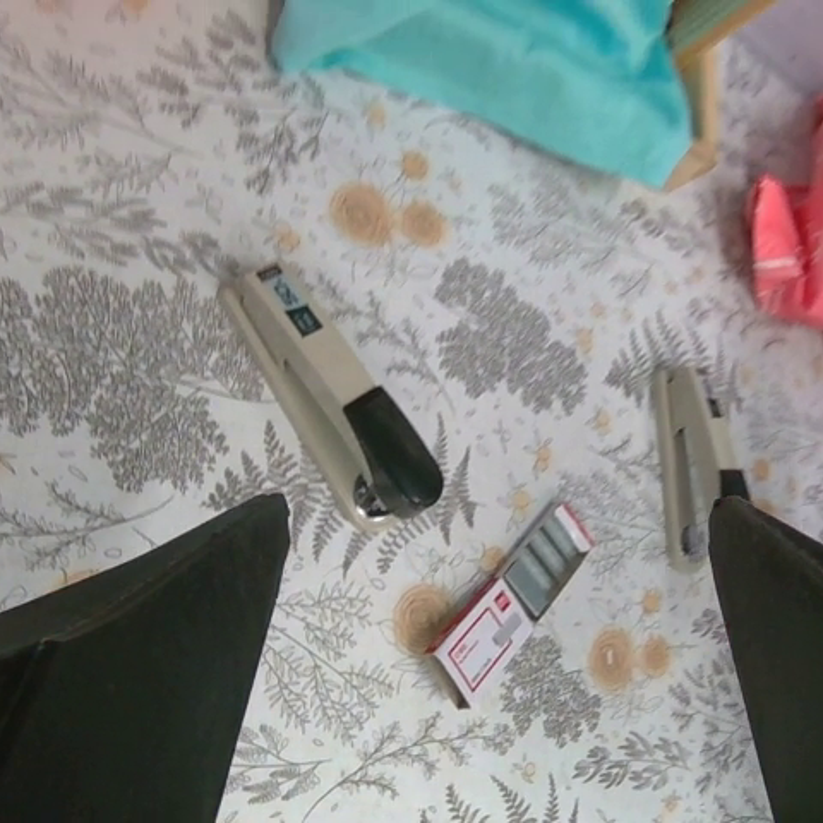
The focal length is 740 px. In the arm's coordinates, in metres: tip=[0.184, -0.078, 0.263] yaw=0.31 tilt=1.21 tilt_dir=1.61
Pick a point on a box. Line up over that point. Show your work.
Box: pixel (484, 635)
Spot straight below the gripper: (199, 565)
Offset right in the image ~ 0.153 m
Offset up in the image ~ -0.034 m
Image right, in the arm's axes = (cos(yaw), sin(yaw)) = (cos(0.31), sin(0.31)) = (0.952, 0.305)
Image up, in the arm's axes = (-sin(yaw), cos(yaw)) = (-0.305, 0.952)
Move = offset right * image right + offset up * image up = 0.153 * (0.952, 0.305) + (-0.034) * (-0.305, 0.952) = (0.156, 0.014) m
New position = tip + move = (0.184, -0.078) + (0.156, 0.014) = (0.340, -0.064) m
Distance to move = sqrt(0.156**2 + 0.014**2) = 0.157 m
Lined up already (within 0.02 m)? 0.157 >= 0.02, so no
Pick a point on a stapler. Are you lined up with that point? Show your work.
Stapler: pixel (364, 444)
Spot straight below the gripper: (199, 565)
Offset right in the image ~ 0.058 m
Offset up in the image ~ 0.057 m
Image right, in the arm's axes = (cos(yaw), sin(yaw)) = (cos(0.31), sin(0.31)) = (0.952, 0.305)
Image up, in the arm's axes = (-sin(yaw), cos(yaw)) = (-0.305, 0.952)
Move = offset right * image right + offset up * image up = 0.058 * (0.952, 0.305) + 0.057 * (-0.305, 0.952) = (0.038, 0.072) m
New position = tip + move = (0.184, -0.078) + (0.038, 0.072) = (0.222, -0.006) m
Distance to move = sqrt(0.038**2 + 0.072**2) = 0.081 m
Lined up (within 0.02 m)? 0.081 >= 0.02, so no
